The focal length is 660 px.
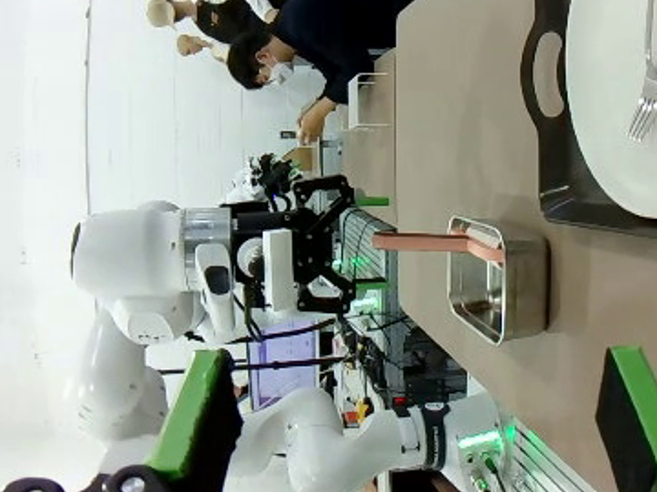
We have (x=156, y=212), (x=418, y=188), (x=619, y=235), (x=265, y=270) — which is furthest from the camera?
(x=418, y=188)

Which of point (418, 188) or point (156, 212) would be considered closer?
point (156, 212)

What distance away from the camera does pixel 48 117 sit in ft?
13.527

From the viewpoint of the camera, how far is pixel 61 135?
4.154 meters

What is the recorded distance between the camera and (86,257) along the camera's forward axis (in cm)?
65.6

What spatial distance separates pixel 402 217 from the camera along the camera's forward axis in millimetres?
1280

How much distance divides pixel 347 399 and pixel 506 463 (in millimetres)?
1851

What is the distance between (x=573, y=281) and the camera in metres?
0.618

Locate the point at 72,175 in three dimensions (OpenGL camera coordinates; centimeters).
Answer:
(-173.0, 43.7, -420.0)

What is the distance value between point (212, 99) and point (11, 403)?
8.530ft

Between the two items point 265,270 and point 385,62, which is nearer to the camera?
point 265,270

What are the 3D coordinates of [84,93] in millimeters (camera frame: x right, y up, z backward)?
(-1647, 972, -4132)

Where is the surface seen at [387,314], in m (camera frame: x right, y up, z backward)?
(0.202, -0.238, -2.281)

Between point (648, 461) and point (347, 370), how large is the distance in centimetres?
282.9

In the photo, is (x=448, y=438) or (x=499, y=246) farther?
(x=448, y=438)

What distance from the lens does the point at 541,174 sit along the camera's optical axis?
2.013 ft

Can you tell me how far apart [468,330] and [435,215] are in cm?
21.9

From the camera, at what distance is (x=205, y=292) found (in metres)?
0.655

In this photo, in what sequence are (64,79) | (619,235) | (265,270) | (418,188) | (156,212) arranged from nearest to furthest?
1. (619,235)
2. (265,270)
3. (156,212)
4. (418,188)
5. (64,79)

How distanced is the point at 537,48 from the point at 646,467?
649mm

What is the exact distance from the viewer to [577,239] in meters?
0.608

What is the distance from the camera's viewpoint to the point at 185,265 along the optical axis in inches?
25.84

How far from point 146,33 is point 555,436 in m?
4.082
